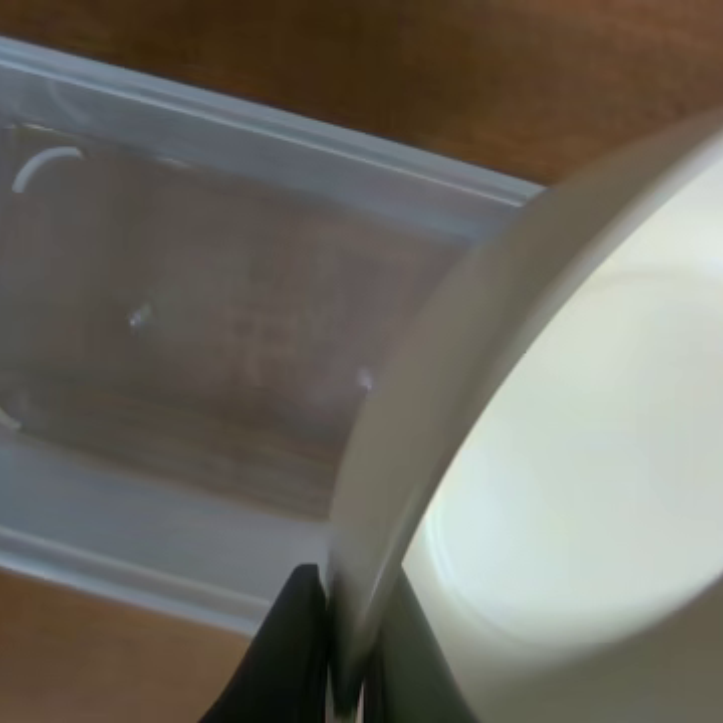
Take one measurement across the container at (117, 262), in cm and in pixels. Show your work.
Actual span ≈ 18.4 cm
Edges: (56, 579), (192, 89)
Apparent span = sqrt((192 - 56)^2 + (579 - 89)^2) = 509 px
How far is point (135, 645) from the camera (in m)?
0.348
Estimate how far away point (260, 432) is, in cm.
33.5
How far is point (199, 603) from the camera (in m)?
0.249
